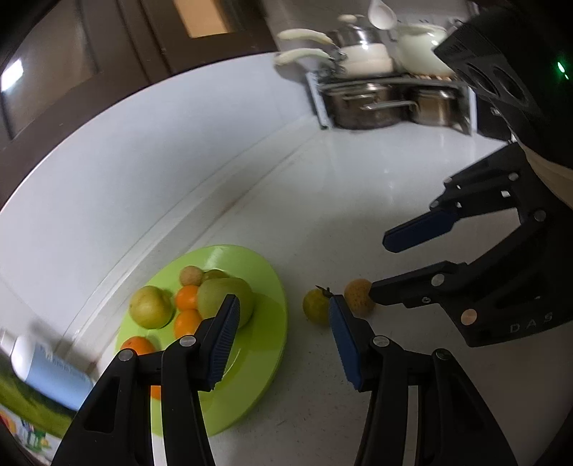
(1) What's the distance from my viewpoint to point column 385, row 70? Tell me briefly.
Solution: About 35.7 centimetres from the camera.
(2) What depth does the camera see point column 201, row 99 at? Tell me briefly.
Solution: Depth: 28.6 centimetres.
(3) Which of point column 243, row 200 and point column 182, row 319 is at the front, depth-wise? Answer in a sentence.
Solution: Point column 182, row 319 is nearer the lens.
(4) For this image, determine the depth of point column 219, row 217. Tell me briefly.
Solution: 35.7 centimetres, roughly.
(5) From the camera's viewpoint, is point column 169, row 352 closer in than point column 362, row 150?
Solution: yep
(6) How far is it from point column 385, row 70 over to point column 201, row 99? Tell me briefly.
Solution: Roughly 41.7 centimetres.
